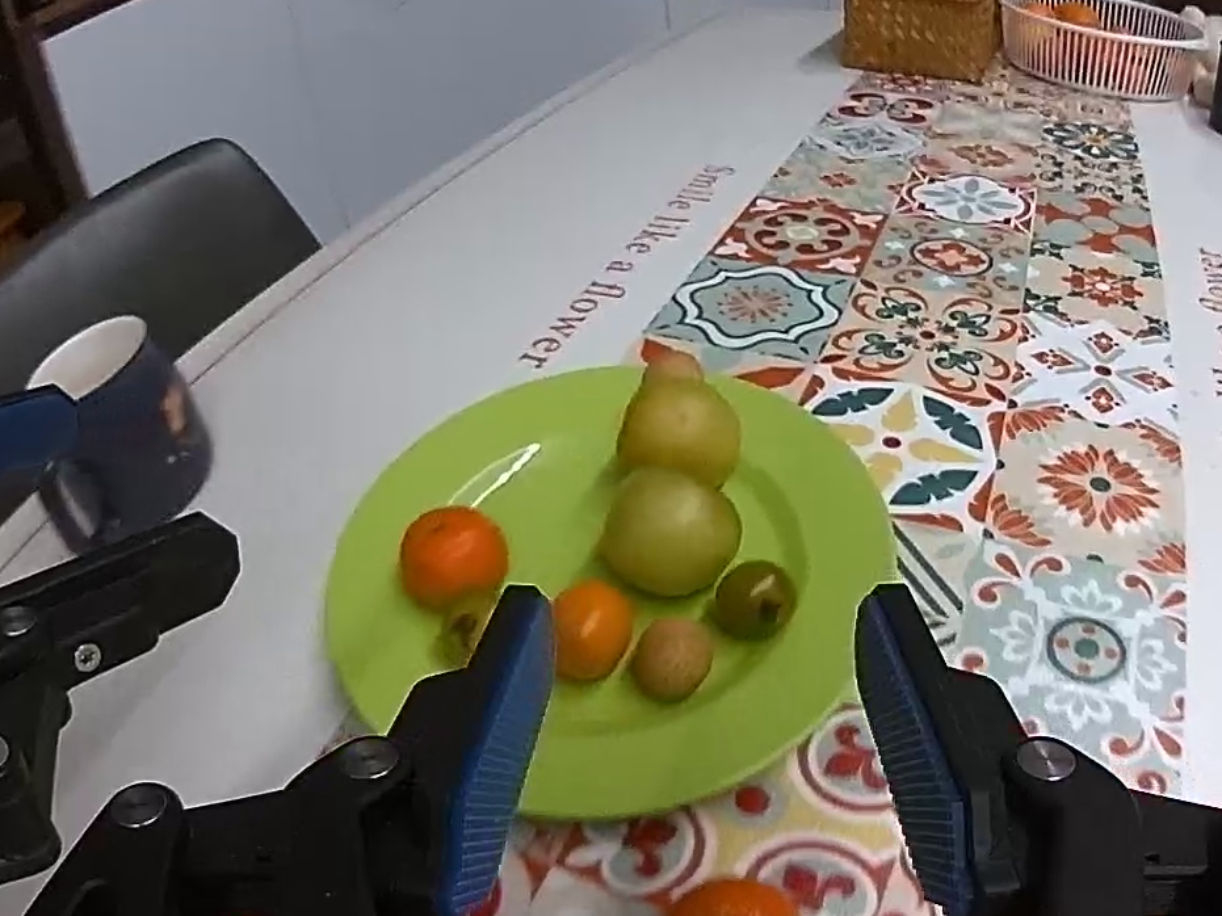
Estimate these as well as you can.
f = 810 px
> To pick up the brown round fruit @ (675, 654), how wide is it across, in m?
Approx. 0.027 metres
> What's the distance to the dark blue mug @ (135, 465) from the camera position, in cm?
Approx. 32.4 centimetres
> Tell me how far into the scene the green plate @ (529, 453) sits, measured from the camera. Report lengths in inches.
Approx. 14.2 inches
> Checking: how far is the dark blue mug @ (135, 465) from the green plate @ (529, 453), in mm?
Approx. 202 millimetres
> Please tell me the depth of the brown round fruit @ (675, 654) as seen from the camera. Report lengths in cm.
Approx. 25.6 centimetres
